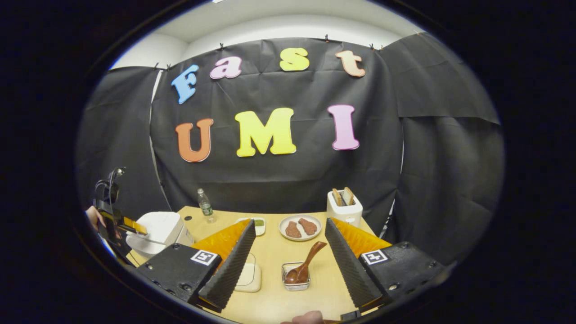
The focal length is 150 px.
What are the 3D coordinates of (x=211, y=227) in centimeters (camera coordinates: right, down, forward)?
(-41.9, 38.3, 63.4)

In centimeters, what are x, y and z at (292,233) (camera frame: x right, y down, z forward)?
(1.9, 34.5, 57.7)

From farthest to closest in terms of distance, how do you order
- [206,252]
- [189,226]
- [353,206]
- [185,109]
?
[185,109] → [189,226] → [353,206] → [206,252]

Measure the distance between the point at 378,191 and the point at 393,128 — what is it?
499 millimetres

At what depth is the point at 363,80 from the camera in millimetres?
741

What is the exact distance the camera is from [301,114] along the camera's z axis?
80.6 cm

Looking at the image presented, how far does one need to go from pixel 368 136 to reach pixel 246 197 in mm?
883

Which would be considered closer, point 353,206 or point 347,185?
point 353,206

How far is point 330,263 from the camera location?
38.2 cm

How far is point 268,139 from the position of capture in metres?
0.826

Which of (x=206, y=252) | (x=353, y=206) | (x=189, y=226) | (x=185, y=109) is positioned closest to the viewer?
(x=206, y=252)

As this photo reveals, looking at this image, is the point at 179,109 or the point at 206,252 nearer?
the point at 206,252

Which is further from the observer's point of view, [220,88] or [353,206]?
[220,88]

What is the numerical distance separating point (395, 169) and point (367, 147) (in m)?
0.305

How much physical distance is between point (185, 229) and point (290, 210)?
0.623 meters

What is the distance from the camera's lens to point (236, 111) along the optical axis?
2.616 ft

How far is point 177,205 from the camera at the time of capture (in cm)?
86.5

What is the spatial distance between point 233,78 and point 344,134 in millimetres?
837

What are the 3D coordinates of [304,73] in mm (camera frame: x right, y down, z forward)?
(105, -683, 761)

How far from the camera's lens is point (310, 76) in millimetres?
765

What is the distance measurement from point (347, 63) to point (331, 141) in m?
0.718

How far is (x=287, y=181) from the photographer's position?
2.755 feet

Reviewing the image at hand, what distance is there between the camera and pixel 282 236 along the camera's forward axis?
57.3cm
